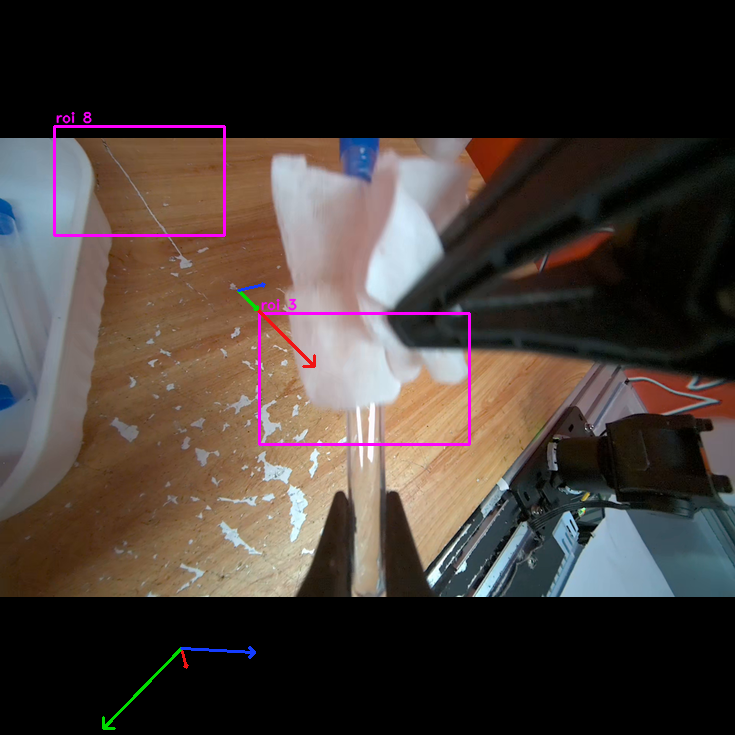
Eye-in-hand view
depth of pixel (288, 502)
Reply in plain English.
The image puts pixel (288, 502) at a depth of 21.6 centimeters.
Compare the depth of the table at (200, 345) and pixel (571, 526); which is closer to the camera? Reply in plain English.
From the camera's viewpoint, the closer of the table at (200, 345) and pixel (571, 526) is the table at (200, 345).
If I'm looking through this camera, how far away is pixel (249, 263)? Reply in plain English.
From the lens, pixel (249, 263) is about 26.3 centimeters away.
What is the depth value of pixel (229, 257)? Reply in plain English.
Relative to the camera, pixel (229, 257) sits at a depth of 25.6 centimeters.
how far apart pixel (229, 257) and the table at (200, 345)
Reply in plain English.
From pixel (229, 257) to the table at (200, 345) it is 9.1 centimeters.
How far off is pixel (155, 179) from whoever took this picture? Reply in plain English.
The camera sees pixel (155, 179) at a depth of 25.0 centimeters.
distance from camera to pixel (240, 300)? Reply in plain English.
Pixel (240, 300) is at a depth of 24.9 centimeters.
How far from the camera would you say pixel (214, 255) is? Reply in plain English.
In camera coordinates, pixel (214, 255) has a depth of 25.1 centimeters.
